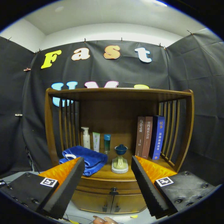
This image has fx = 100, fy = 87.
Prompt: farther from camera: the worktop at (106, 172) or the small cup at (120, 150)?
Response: The small cup.

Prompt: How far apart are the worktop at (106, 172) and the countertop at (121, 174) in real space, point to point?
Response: Around 0.069 m.

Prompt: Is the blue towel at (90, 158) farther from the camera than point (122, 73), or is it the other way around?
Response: Point (122, 73).

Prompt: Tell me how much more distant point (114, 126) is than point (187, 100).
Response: Around 0.363 m.

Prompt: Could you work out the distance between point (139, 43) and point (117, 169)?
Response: Around 1.449 m.

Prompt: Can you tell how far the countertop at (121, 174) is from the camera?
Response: Around 0.349 m.

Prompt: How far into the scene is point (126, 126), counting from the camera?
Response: Around 0.653 m.

